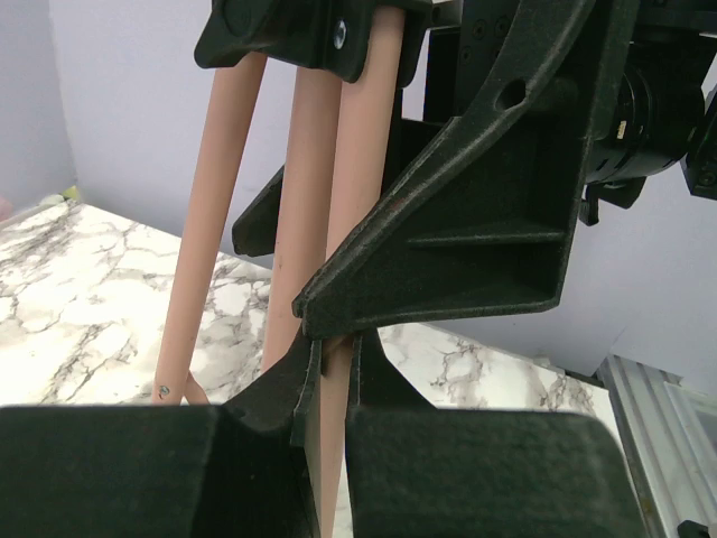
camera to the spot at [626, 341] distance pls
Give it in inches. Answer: Estimated at 21.0 in.
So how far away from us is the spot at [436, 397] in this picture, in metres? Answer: The depth is 0.436 m.
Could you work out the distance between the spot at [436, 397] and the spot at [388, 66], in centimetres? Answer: Best guess: 38.2 cm.
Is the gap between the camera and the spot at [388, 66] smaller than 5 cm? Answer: no
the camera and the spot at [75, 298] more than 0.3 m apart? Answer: yes
